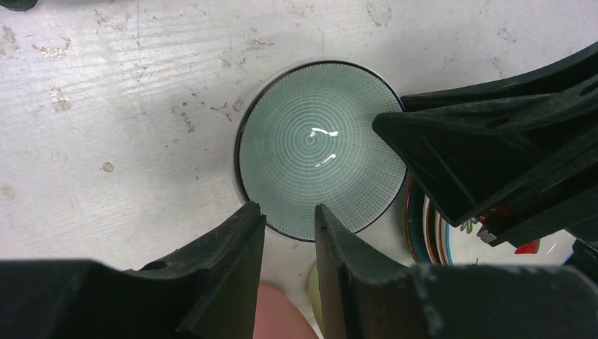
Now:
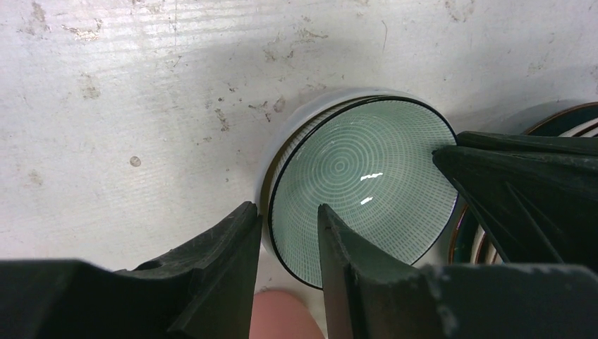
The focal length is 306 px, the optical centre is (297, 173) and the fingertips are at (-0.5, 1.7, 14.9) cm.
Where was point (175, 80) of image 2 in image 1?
[141, 89]
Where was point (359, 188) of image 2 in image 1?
[321, 165]
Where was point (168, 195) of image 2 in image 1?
[142, 197]
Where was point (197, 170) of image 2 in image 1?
[168, 171]
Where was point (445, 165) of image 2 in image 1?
[380, 129]
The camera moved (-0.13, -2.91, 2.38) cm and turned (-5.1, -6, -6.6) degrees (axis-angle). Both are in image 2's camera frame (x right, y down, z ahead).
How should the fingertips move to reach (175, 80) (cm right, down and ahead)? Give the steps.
In image 1: (141, 89)
Lens distortion: small
Without the rotation = (141, 89) rotated by (5.1, 6, 6.6) degrees = (187, 48)
Parallax in y = 48 − 80 = -32 px
Pixels from centre = 48 − 173 = -125 px
Depth = (focal length × move down − pixels from centre × move ahead) ÷ parallax = (306 × (-2.91) − (-125) × 2.38) ÷ (-32) = (-890.46 − (-297.5)) ÷ (-32) = -592.96 ÷ (-32) = 18.5 cm
Right of the camera = (x − centre x) × depth ÷ focal length = (175 − 297) × 18.5 ÷ 306 = -7.4 cm
Down from the camera = (y − centre y) × depth ÷ focal length = (80 − 173) × 18.5 ÷ 306 = -5.6 cm
From the fingertips = (right, down, depth) − fingertips = (-7.4, -5.6, 18.5) − (-0.5, 1.7, 14.9) = (-6.9, -7.3, 3.6) cm
Is that point where the fingertips would close? no
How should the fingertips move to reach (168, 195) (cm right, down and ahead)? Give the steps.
In image 1: (142, 197)
Lens distortion: small
Without the rotation = (142, 197) rotated by (5.1, 6, 6.6) degrees = (180, 154)
Parallax in y = 154 − 195 = -41 px
Pixels from centre = 154 − 173 = -19 px
Depth = (focal length × move down − pixels from centre × move ahead) ÷ parallax = (306 × (-2.91) − (-19) × 2.38) ÷ (-41) = (-890.46 − (-45.22)) ÷ (-41) = -845.24 ÷ (-41) = 20.6 cm
Right of the camera = (x − centre x) × depth ÷ focal length = (168 − 297) × 20.6 ÷ 306 = -8.7 cm
Down from the camera = (y − centre y) × depth ÷ focal length = (195 − 173) × 20.6 ÷ 306 = 1.5 cm
From the fingertips = (right, down, depth) − fingertips = (-8.7, 1.5, 20.6) − (-0.5, 1.7, 14.9) = (-8.2, -0.2, 5.7) cm
Is that point where the fingertips would close? no
